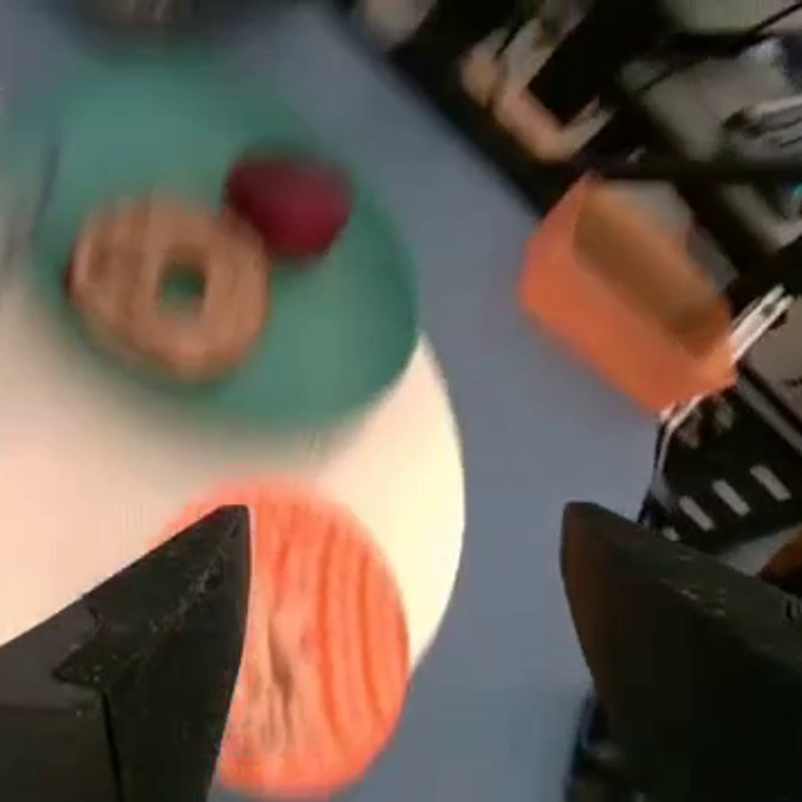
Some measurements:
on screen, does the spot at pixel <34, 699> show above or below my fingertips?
Below.
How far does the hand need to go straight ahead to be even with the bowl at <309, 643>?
6.1 inches.
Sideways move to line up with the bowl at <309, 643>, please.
0.8 inches to the left.
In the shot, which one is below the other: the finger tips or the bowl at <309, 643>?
The bowl at <309, 643>.
